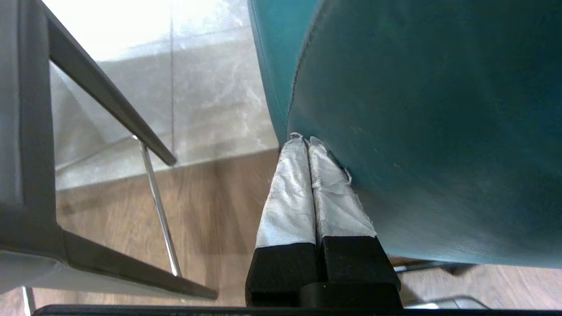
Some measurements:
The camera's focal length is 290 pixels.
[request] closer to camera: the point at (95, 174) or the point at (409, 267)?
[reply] It's the point at (409, 267).
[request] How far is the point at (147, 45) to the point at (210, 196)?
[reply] 73.4 cm or so.
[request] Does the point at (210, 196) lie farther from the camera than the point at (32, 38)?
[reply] yes
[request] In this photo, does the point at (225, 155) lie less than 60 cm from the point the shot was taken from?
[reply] no
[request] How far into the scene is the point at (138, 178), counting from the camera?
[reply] It's roughly 86.6 cm from the lens.
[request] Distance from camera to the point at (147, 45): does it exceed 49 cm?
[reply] yes
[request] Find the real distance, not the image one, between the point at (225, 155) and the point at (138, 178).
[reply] Approximately 27.3 cm.
